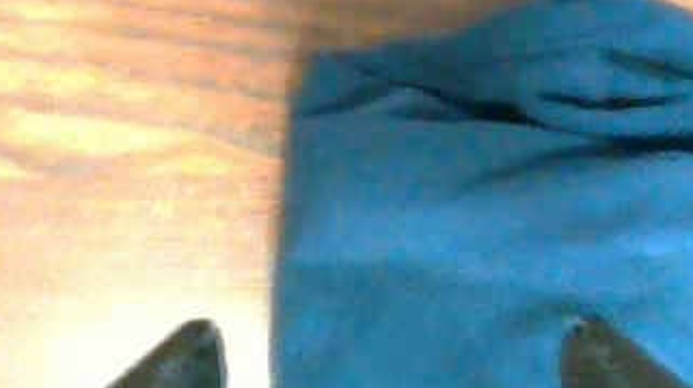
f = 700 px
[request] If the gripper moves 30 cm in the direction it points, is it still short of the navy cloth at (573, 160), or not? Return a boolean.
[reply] False
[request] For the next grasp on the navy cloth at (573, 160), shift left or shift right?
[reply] Right, I think.
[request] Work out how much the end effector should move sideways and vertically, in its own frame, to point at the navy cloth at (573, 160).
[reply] Move 6.5 cm right and 5.5 cm down.
